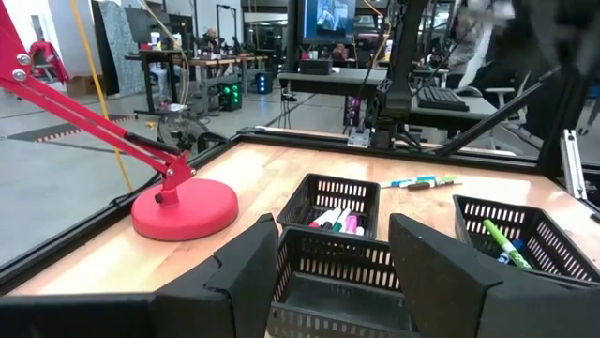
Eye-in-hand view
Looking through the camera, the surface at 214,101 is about 382.0 cm away.
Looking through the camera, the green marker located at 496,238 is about 39.3 cm away.
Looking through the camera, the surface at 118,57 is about 355.5 cm away.
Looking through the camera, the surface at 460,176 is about 64.0 cm away.
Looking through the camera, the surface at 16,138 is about 329.0 cm away.
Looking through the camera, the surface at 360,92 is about 96.3 cm away.
